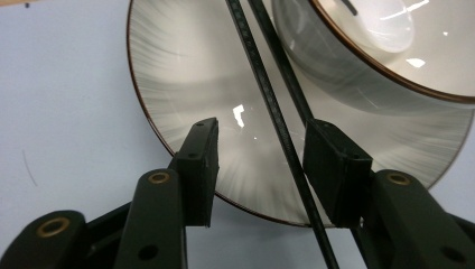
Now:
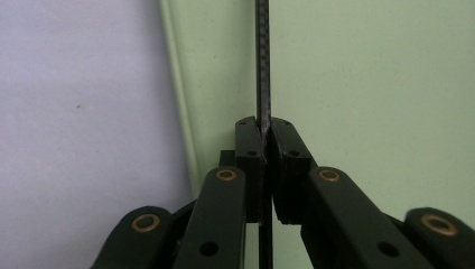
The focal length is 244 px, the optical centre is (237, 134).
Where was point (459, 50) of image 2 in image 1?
out of view
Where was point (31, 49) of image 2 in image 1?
out of view
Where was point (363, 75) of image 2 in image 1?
out of view
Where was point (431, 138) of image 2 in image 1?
out of view
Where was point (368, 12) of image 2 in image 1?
out of view
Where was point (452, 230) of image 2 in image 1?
on the gripper
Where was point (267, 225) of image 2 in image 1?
on the gripper
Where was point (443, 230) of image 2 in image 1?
on the gripper
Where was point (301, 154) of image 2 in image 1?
on the gripper
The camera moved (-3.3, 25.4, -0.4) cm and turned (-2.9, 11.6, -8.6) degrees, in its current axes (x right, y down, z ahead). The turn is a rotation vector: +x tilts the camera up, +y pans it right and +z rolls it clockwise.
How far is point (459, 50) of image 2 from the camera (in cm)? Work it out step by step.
Same point in image 1: out of view, so can't triangulate
Estimated depth ≈ 17.3 cm
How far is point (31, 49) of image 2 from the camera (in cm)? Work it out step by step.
Same point in image 1: out of view, so can't triangulate
Estimated depth ≈ 8.8 cm
